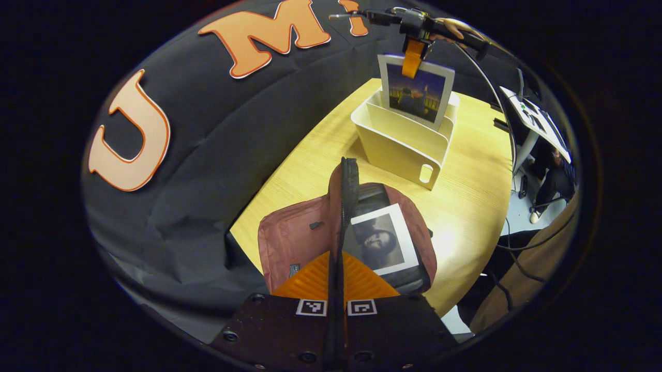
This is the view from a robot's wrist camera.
Compared with the spot at [334, 79], is the worktop seen at [465, 201] farther from the camera? no
Compared with the spot at [227, 125], is the spot at [310, 82] farther from the camera? yes
Compared with the spot at [210, 125], is the spot at [442, 126] farther from the camera? yes
Compared with the spot at [247, 205], is the spot at [442, 196] farther from the camera? no
